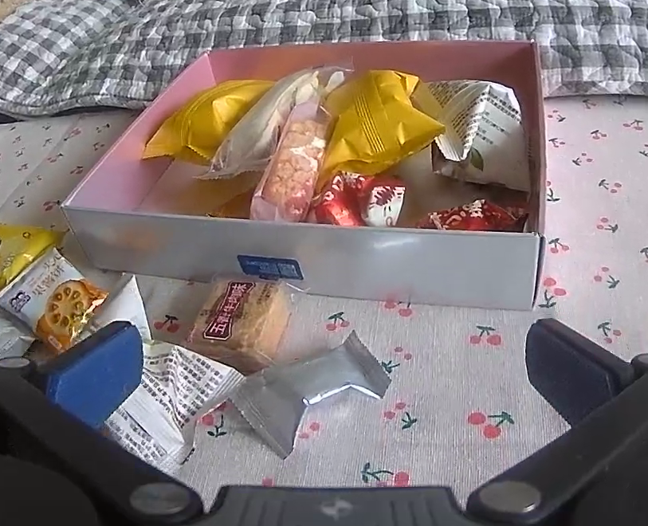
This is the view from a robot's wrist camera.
Q: Let me know the depth of pixel (570, 297). Give it in inches. Digits only.
A: 10.2
Q: Depth of pixel (634, 385) from the viewer? Give it in inches. Digits only.
A: 3.2
Q: I'd like to know which is nearer the camera: pixel (27, 186) or pixel (467, 400).
A: pixel (467, 400)
Q: What depth would a depth sensor at the camera report for pixel (176, 229)? Give it in inches. Digits only.
A: 11.4
Q: How far would I have to move to get from pixel (27, 186) to pixel (155, 493) in a straight line? Give it in inches. Digits only.
A: 17.8
